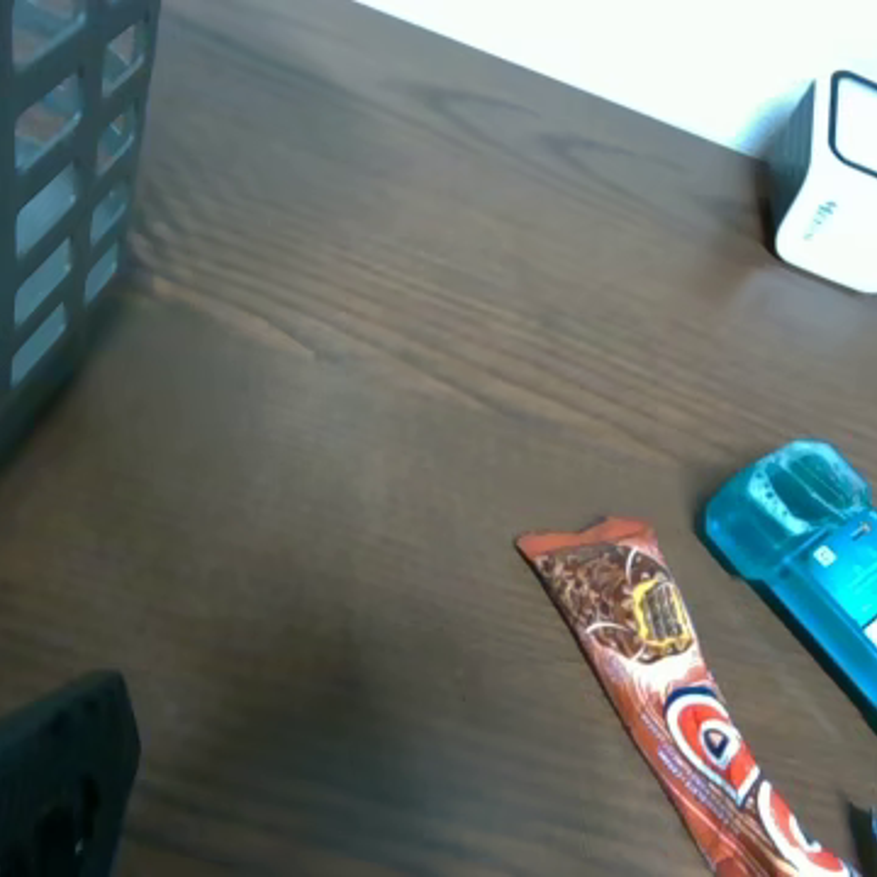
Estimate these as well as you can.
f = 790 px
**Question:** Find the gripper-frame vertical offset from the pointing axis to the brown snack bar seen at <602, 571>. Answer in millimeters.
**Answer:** In the gripper frame, the vertical correction needed to align with the brown snack bar seen at <602, 571> is 86 mm down.

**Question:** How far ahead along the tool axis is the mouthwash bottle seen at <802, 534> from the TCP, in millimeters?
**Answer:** The mouthwash bottle seen at <802, 534> is 176 mm ahead.

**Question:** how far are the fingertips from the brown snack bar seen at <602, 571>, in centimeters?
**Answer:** Distance is 17.7 cm.

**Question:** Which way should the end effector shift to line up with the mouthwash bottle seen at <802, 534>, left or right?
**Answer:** Right, judging by the image.

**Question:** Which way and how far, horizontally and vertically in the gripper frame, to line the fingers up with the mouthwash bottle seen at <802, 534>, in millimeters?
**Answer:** In the end effector's frame, pointing the fingers straight at the mouthwash bottle seen at <802, 534> calls for a shift of 109 mm right and 87 mm down.

